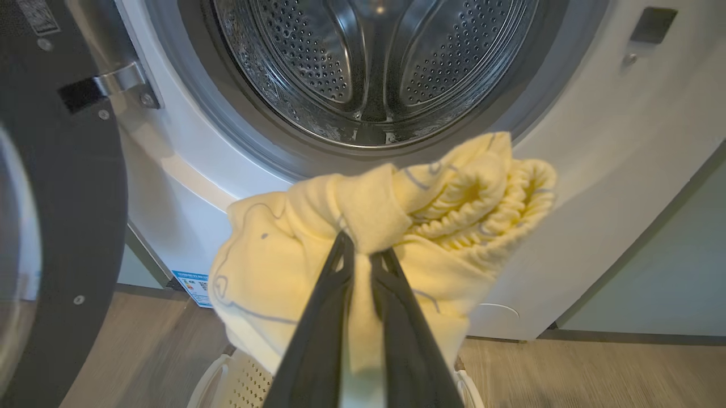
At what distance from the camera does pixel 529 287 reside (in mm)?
353

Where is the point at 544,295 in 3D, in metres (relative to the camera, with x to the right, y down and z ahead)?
(0.241, 0.126, 0.362)

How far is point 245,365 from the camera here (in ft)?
1.179

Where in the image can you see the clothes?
(408, 209)

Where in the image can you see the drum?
(375, 62)

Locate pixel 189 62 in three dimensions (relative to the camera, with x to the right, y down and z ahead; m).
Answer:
(-0.141, -0.112, 0.223)

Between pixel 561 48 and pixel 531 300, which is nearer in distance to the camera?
pixel 561 48

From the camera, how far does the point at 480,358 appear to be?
46.7cm

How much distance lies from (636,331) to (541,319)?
168 millimetres

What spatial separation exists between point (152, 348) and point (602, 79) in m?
0.728

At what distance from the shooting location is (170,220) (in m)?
0.345

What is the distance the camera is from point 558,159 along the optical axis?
0.247 metres

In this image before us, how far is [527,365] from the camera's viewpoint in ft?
1.498

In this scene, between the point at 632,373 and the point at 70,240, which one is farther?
the point at 632,373

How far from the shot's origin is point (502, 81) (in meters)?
0.221

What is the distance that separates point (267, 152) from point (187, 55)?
10.3 centimetres

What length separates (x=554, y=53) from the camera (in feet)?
0.633

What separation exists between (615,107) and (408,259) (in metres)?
0.237

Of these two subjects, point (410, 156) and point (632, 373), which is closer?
point (410, 156)
